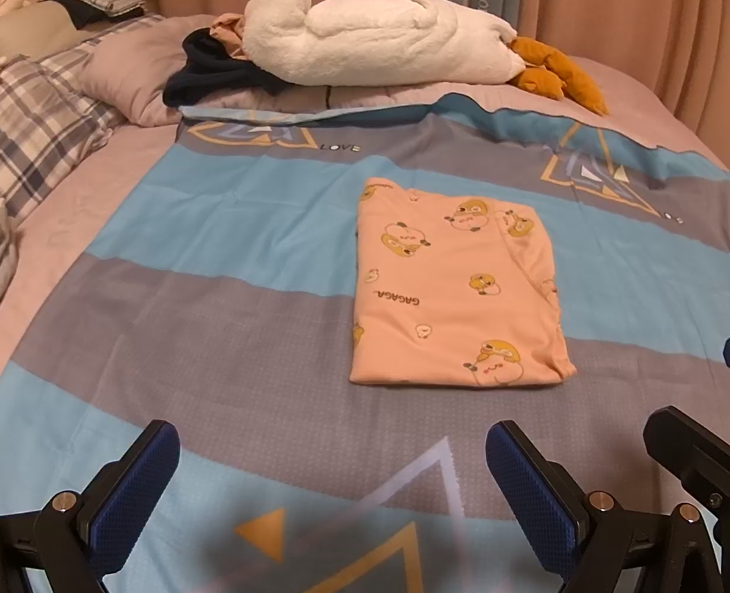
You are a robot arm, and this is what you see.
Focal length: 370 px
the depth at the spot at pixel 469,372?
Roughly 25.8 cm.
the depth at the white plush toy located at 373,41?
Roughly 48.5 cm.
the depth at the spot at pixel 160,417?
Roughly 23.5 cm.
the depth at the spot at pixel 526,135?
Roughly 54.6 cm.
